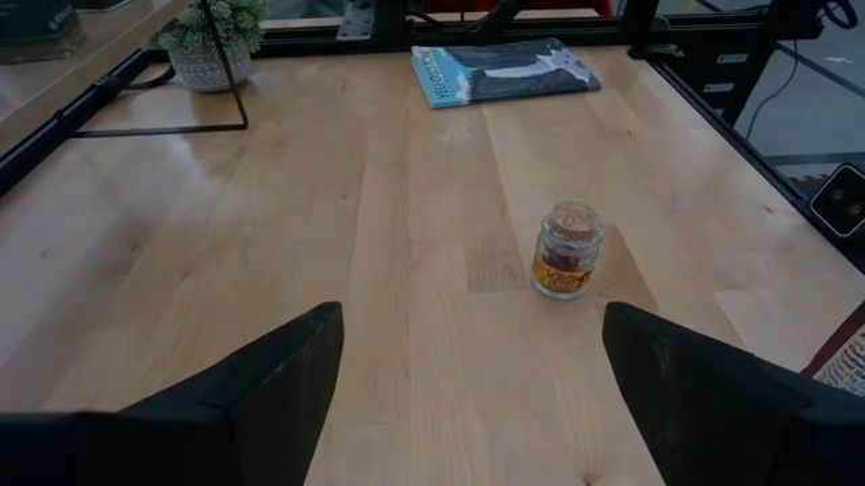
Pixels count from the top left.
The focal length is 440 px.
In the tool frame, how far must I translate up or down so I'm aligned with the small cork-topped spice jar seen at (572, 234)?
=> down 2.9cm
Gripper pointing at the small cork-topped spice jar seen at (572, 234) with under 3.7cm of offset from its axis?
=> no
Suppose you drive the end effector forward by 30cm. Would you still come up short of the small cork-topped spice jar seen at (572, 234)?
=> no
